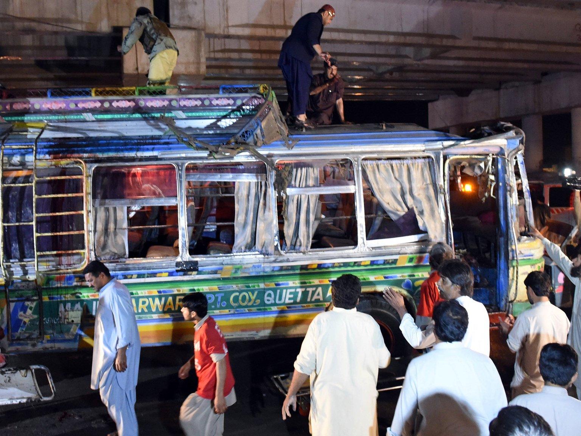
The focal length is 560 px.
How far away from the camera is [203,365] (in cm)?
464

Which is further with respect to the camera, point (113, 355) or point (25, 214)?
point (25, 214)

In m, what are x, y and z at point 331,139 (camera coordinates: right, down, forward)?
(0.52, -0.99, 7.09)

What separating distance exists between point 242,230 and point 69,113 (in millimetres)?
2588

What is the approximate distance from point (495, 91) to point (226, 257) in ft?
77.4

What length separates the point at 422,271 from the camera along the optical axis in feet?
23.5

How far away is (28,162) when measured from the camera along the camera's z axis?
6.33 m

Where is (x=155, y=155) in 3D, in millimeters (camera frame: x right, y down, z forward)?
(-1584, -733, 6537)

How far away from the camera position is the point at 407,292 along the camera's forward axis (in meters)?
7.11

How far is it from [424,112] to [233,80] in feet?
55.0

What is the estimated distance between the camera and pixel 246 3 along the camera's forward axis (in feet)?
45.7

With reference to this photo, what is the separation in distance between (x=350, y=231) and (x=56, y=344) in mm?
4518

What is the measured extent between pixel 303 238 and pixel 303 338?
74.6 inches

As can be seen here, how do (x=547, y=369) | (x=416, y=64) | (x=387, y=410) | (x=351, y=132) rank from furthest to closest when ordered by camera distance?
(x=416, y=64) → (x=351, y=132) → (x=387, y=410) → (x=547, y=369)

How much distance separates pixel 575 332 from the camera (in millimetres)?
4997

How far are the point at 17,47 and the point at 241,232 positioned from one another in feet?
37.2

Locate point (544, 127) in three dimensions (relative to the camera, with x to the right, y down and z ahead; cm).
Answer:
(1558, -555, 3472)

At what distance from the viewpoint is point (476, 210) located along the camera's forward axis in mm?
10468

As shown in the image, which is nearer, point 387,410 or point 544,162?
point 387,410

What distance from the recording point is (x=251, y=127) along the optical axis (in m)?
6.54

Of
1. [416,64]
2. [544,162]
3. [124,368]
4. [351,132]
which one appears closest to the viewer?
[124,368]

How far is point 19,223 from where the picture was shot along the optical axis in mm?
6255

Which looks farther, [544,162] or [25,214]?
[544,162]
